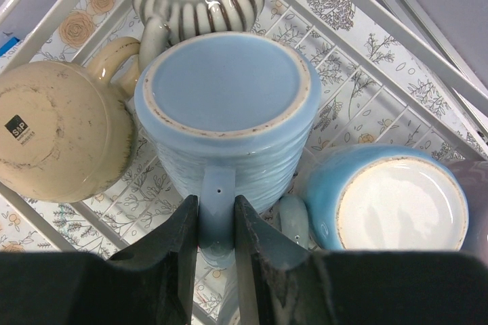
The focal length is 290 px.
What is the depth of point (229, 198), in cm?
13.4
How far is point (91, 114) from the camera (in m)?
0.184
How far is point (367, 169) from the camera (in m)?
0.164
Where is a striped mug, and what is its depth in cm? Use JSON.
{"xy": [199, 13], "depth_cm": 18.4}
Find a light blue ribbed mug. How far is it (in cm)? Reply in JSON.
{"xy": [226, 88], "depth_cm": 16.0}
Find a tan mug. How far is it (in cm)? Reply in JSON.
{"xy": [53, 128], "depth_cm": 17.3}
